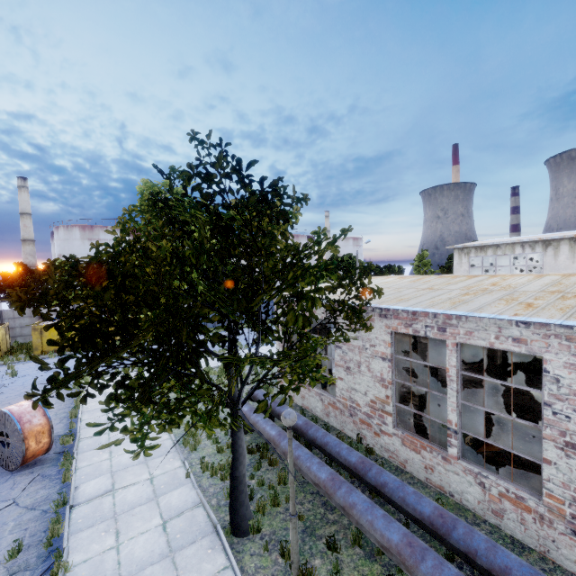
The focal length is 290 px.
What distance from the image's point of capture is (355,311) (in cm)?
702

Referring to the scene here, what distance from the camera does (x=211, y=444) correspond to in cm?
1059

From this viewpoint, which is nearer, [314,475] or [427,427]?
[314,475]

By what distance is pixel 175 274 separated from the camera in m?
6.65

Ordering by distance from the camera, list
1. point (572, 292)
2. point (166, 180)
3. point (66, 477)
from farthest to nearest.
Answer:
point (166, 180) > point (66, 477) > point (572, 292)

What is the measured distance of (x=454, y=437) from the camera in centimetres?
754

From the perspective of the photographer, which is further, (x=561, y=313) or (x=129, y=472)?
(x=129, y=472)

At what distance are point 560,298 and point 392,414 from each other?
546 centimetres

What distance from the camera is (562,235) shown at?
21.9m

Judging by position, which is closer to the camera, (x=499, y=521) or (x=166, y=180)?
(x=499, y=521)

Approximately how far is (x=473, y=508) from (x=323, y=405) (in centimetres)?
576

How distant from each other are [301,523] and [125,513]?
4.69m

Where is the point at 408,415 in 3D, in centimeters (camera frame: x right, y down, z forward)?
(498, 528, 1194)

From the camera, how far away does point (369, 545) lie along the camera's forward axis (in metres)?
6.49

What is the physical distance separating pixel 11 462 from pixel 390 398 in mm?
12624

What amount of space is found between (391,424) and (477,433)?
2423 mm

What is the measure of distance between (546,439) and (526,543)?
2.54m

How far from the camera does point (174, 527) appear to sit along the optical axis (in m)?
7.17

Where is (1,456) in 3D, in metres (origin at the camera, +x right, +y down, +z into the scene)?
(-9.70, 5.71, 9.74)

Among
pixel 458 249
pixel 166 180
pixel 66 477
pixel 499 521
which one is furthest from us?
pixel 458 249

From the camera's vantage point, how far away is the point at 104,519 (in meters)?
7.50

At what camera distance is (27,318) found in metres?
29.7

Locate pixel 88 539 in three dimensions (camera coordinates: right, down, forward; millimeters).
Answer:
(-4807, 6066, 6945)
